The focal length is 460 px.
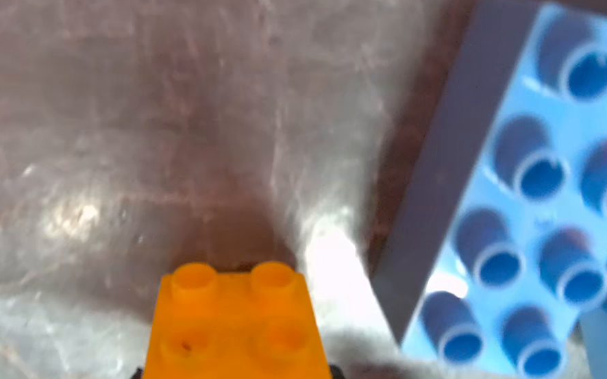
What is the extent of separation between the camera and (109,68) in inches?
3.26

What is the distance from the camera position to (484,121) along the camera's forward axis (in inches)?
3.28

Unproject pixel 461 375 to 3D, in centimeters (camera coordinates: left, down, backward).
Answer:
(-3.8, 4.3, -13.1)

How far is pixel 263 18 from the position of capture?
8.4cm

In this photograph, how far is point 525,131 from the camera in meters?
0.082

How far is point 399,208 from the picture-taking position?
0.350 feet

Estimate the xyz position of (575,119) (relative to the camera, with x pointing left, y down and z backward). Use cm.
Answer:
(-4.3, -1.1, -8.2)

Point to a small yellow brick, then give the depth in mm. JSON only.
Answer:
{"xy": [238, 327], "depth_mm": 87}

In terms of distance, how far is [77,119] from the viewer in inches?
3.37

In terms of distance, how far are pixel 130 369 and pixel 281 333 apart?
0.166 ft

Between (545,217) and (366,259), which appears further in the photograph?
(366,259)

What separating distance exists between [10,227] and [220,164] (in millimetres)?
47

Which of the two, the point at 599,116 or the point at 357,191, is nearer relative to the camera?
the point at 599,116

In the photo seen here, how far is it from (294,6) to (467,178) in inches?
1.66

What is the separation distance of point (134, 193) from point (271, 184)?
0.096 feet

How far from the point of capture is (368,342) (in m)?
0.122

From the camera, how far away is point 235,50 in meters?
0.086
